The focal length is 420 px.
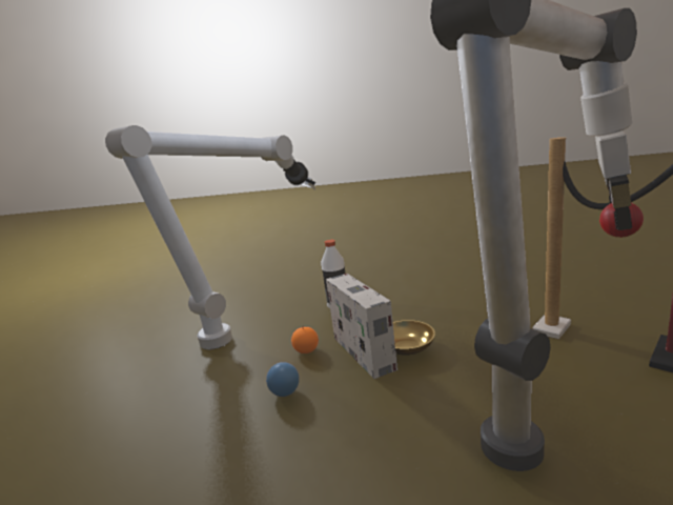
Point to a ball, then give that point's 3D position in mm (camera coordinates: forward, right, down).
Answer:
(282,379), at (818, -106, 248)

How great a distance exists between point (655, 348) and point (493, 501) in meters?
0.506

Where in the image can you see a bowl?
(412, 337)

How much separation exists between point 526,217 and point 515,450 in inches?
57.98

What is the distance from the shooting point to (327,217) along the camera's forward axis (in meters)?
2.392

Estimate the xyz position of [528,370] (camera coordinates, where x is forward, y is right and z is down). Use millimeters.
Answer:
(560, 257, 158)

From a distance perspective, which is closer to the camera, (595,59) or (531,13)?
(531,13)

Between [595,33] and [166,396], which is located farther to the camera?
[166,396]

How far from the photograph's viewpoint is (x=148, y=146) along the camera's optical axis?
887 millimetres

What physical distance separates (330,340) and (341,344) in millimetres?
42

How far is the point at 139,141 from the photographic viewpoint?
0.870 m

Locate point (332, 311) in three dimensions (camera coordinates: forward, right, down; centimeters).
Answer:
(101.2, -0.9, 14.4)

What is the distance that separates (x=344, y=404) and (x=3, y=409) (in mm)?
771

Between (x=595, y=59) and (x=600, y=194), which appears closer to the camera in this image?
(x=595, y=59)

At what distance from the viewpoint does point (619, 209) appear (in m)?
0.660

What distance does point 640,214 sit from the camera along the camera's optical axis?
2.232 ft

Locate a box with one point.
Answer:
[363,324]

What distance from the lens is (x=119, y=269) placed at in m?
1.896

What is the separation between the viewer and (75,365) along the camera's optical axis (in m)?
1.087

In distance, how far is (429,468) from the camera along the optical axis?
2.082 ft
